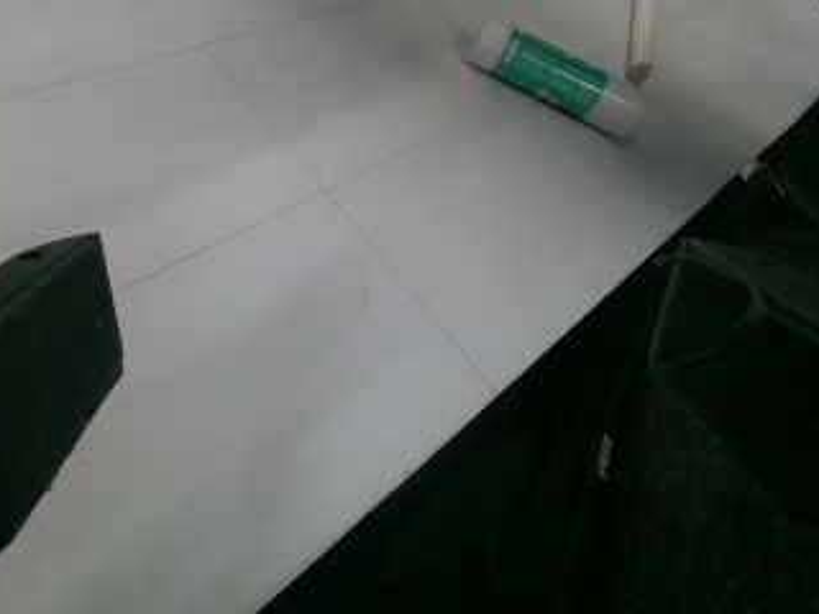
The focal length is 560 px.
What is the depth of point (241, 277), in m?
0.200
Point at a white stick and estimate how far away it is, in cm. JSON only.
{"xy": [641, 55], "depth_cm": 34.1}
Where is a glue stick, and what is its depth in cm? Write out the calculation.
Location: (513, 55)
Endpoints: (480, 37), (639, 120)
Span in the image = √((639 - 480)² + (120 - 37)²) = 179 px
True span ≈ 9.5 cm
Distance = focal length · true span / span in the image = 560 · 9.5 / 179 = 29.7 cm
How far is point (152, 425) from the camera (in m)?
0.167
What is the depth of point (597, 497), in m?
0.229
